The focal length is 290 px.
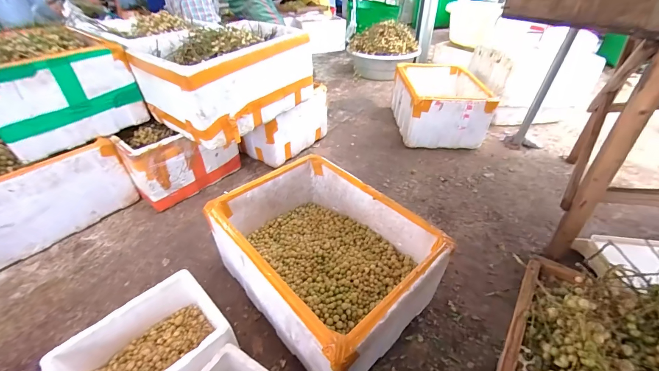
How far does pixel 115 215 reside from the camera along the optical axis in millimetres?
1150

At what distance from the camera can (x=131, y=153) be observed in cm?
104.8

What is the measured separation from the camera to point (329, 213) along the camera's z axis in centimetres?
109.3

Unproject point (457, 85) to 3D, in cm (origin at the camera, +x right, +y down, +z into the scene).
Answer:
(78.4, -61.2, 180.6)

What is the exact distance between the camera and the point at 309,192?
1.138 metres

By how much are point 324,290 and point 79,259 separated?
849 mm

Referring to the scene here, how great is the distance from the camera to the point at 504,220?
1.225 metres

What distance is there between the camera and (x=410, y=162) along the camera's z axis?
1.546 meters

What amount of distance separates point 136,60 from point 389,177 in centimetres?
114.7

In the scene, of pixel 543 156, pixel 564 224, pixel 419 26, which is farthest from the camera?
pixel 419 26

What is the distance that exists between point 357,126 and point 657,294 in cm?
146.5

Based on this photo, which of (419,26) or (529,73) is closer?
(529,73)

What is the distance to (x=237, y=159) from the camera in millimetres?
1359

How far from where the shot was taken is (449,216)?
49.25 inches

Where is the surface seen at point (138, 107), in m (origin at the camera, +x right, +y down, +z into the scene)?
(-0.743, -0.302, 1.143)

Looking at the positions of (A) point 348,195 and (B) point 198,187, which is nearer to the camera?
(A) point 348,195

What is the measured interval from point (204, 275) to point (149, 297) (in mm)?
226

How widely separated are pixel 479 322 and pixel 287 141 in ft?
3.438

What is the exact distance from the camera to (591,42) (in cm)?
155.3

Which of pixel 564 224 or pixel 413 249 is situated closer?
pixel 413 249

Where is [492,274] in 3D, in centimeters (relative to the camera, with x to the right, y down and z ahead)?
(56.5, 30.8, 102.2)

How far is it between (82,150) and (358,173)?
107.6 centimetres

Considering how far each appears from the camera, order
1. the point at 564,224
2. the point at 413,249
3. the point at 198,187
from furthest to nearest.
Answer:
the point at 198,187 → the point at 564,224 → the point at 413,249
